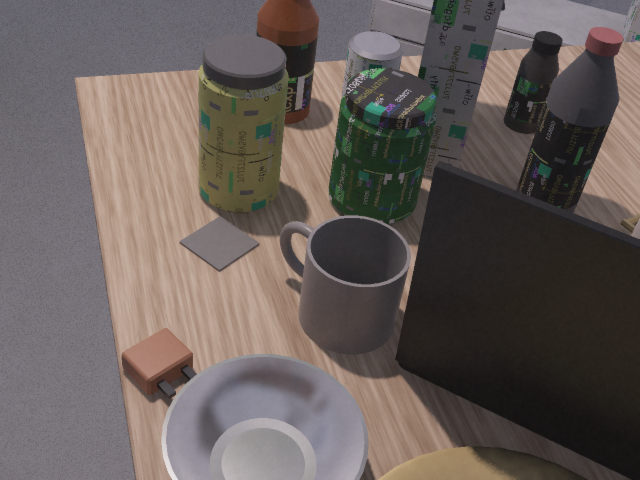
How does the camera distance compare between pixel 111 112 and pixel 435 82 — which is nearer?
pixel 435 82

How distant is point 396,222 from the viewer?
31.37 inches

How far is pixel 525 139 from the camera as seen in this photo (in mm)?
929

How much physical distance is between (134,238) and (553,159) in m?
0.40

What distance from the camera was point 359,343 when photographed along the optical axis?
65.8 centimetres

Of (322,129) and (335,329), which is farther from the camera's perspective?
(322,129)

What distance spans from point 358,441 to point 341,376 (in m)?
0.09

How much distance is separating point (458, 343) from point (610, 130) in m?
0.48

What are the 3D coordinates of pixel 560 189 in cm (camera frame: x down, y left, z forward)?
(-4.9, -23.6, 79.7)

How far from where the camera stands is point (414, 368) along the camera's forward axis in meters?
0.65

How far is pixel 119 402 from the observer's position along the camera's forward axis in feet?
5.33

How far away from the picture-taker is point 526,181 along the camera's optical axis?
2.684ft

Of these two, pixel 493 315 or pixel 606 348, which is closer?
pixel 606 348

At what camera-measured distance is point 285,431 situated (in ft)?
1.97

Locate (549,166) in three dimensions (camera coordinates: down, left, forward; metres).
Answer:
(-0.071, -0.222, 0.786)

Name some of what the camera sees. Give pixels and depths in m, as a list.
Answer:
- charger (158,362): 0.615 m
- bottle (533,83): 0.895 m

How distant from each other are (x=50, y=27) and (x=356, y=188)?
2.23 meters

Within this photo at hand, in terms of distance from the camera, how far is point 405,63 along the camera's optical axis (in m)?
1.03
